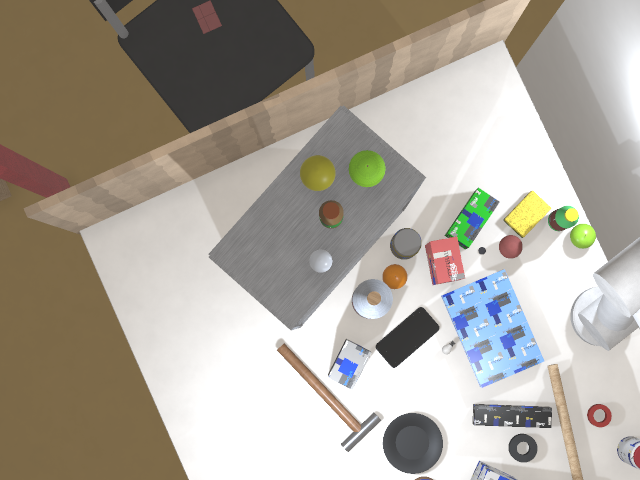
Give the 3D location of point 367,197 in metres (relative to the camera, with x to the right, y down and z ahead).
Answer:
(0.090, -0.080, 2.120)

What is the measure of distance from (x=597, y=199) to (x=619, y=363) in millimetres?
671

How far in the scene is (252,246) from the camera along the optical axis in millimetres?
2116

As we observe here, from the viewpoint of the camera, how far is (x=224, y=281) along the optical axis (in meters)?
2.73

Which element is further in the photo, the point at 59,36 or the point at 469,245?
the point at 59,36

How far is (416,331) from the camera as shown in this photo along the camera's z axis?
2.71 m

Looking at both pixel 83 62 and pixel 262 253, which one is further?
pixel 83 62

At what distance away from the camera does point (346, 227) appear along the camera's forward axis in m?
2.12

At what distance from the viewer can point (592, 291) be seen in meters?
2.68

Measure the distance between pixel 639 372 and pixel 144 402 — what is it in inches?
64.78

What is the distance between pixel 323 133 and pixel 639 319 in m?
0.71

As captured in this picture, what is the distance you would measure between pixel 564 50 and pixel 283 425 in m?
1.20

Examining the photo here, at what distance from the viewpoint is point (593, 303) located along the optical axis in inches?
101.28

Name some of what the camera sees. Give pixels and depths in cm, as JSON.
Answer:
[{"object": "phone", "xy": [407, 337], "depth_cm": 270.8}, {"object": "box", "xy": [472, 218], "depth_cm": 265.8}]

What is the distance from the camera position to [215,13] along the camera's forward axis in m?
3.26

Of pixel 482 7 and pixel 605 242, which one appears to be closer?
pixel 482 7

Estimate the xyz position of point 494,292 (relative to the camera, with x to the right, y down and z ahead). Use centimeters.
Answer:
(41.8, 12.6, 269.2)

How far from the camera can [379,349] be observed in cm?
270.7
